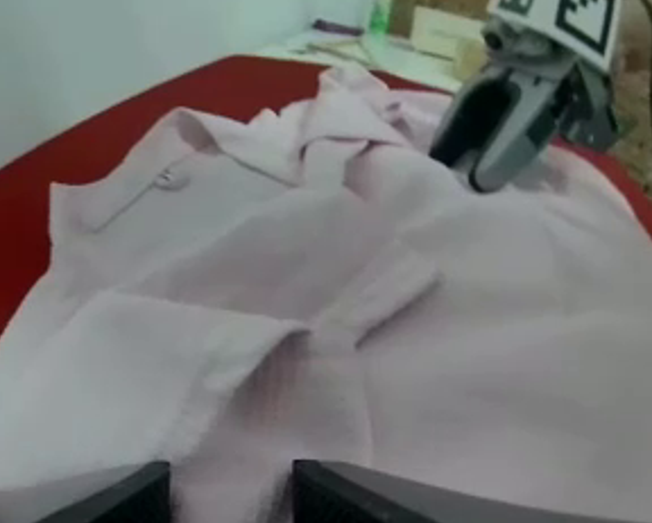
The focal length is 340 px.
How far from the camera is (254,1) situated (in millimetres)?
676

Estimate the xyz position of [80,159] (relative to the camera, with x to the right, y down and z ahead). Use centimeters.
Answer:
(-22.3, -10.4, 26.3)

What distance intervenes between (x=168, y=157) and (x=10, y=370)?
21.3 centimetres

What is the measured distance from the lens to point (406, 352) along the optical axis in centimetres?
13.8

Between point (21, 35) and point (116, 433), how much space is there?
39.0 cm

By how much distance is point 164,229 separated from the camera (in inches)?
7.76

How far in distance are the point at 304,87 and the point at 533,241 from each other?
1.323ft

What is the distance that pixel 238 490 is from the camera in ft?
0.281

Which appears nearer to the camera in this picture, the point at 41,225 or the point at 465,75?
the point at 41,225

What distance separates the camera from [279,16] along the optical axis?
82.4 centimetres

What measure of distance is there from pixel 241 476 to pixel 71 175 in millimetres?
287

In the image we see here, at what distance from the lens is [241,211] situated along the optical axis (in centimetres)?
22.6

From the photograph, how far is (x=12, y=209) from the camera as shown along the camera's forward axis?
19.7 centimetres

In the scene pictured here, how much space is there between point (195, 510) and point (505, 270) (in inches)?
7.34

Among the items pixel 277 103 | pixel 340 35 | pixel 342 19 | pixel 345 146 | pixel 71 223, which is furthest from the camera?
pixel 342 19

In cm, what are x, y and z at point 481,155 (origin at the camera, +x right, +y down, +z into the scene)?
(12.1, -8.1, 26.5)

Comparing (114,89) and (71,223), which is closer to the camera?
(71,223)

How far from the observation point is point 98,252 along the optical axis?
163mm

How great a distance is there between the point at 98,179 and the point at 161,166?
57 millimetres

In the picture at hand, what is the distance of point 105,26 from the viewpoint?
32.5 centimetres

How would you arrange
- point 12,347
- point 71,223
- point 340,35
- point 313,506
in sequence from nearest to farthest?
point 313,506 < point 12,347 < point 71,223 < point 340,35

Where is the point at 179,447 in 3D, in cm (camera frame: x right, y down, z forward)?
(-4.0, 5.4, 8.3)

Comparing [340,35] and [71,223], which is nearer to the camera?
[71,223]
